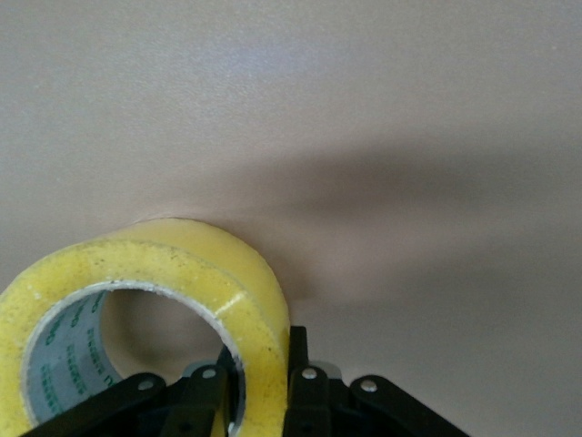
real distance pixel 173,146 to pixel 360,16 ... 9.5 cm.
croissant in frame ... NO.
the tape seen at 155,288 observed depth ... 11.7 cm.
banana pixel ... Not in this picture.
